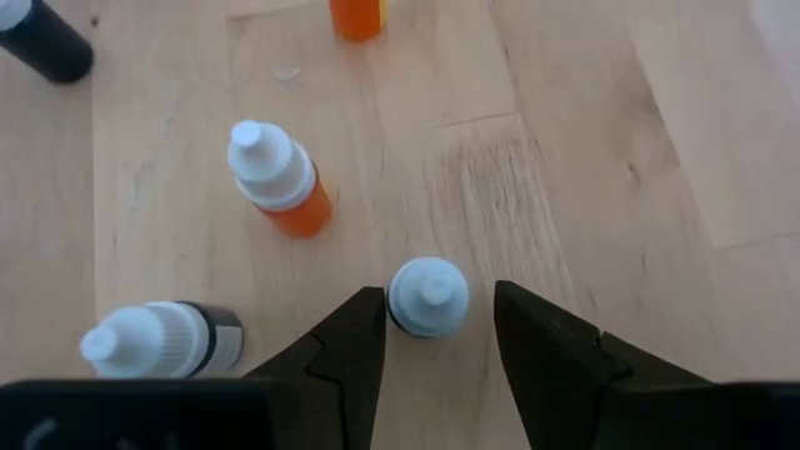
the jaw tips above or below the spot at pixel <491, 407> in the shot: above
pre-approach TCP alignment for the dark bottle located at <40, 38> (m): left 0.118, up 0.066
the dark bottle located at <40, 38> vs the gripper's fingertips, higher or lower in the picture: higher
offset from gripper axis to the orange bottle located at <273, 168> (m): left 0.038, up 0.037
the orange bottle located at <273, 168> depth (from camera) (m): 0.086
